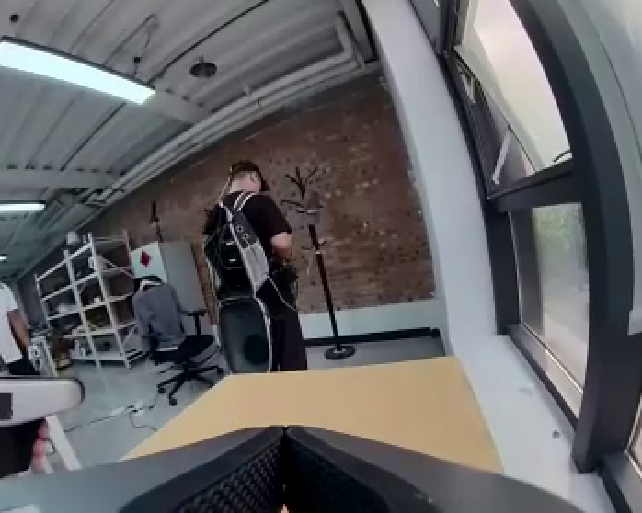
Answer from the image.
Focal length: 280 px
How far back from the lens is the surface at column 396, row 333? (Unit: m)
About 2.68m
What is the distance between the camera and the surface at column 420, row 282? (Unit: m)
About 2.58m
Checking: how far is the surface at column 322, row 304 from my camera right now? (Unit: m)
About 2.90m
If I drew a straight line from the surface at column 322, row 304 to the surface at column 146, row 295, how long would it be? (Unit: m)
About 1.77m
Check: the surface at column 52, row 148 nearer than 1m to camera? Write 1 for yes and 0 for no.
0
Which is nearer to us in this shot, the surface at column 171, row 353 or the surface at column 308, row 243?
The surface at column 171, row 353
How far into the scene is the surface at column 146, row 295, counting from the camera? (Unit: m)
About 2.25m
